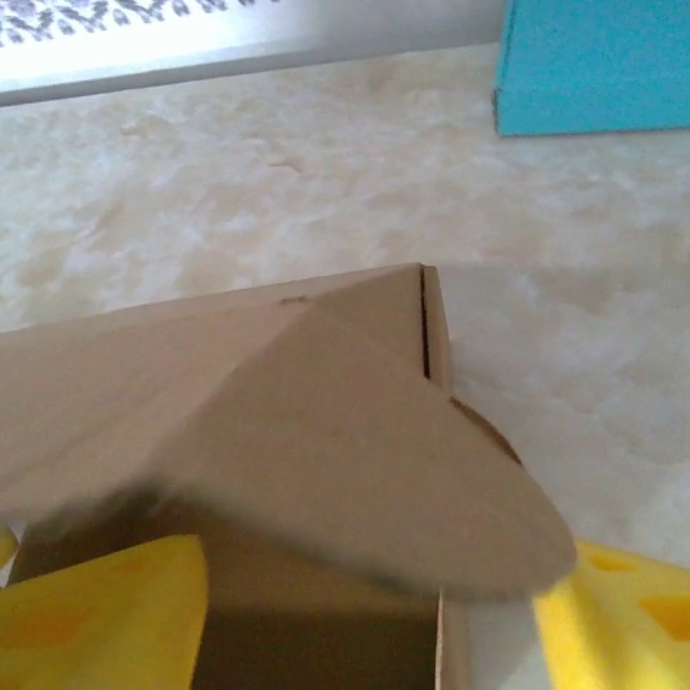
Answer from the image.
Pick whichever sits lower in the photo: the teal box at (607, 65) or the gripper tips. the gripper tips
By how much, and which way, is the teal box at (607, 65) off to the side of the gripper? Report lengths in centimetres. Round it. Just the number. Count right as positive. 13
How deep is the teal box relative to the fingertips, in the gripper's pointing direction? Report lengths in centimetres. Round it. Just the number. 26
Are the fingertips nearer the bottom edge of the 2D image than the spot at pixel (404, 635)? no
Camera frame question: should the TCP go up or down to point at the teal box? up
